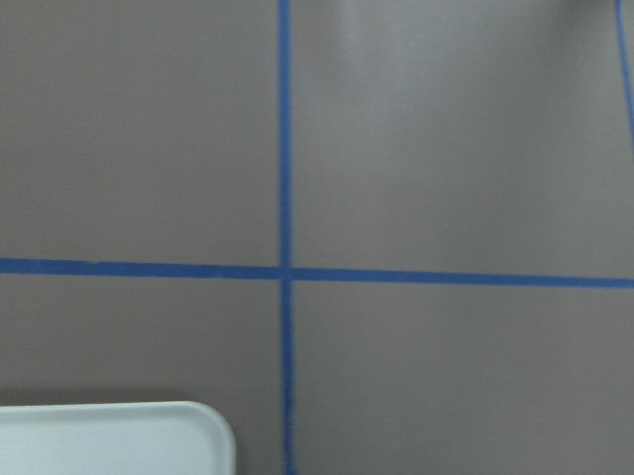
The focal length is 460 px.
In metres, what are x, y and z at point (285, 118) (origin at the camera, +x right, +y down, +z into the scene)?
(-0.026, -0.099, 0.372)

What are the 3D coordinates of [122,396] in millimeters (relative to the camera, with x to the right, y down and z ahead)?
(-129, 104, 305)

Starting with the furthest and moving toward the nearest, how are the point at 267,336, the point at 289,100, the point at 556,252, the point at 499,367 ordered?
the point at 556,252 → the point at 499,367 → the point at 289,100 → the point at 267,336

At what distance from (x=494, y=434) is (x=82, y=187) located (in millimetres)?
383

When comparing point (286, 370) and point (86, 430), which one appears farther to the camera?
point (286, 370)

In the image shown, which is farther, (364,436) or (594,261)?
(594,261)

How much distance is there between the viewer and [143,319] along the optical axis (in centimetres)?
31.6

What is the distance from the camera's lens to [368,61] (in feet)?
1.33

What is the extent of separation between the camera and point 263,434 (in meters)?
0.33

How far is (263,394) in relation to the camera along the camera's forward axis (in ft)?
1.10

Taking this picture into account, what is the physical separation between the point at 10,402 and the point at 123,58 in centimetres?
24.4

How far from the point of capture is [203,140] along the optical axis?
1.139ft

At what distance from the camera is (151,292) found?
0.32 meters

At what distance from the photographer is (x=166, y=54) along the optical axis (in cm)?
34.7

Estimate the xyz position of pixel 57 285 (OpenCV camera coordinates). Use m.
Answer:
(-0.170, 0.030, 0.302)

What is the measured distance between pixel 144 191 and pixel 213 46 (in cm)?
12.9

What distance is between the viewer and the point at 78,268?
0.31m

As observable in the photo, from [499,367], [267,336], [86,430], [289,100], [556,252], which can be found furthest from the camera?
[556,252]

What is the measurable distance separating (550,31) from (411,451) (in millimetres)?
447

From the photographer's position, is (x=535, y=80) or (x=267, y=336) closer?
(x=267, y=336)

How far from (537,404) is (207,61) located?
0.41 meters

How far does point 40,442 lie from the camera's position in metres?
0.28

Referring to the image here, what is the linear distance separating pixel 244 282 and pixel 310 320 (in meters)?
0.06
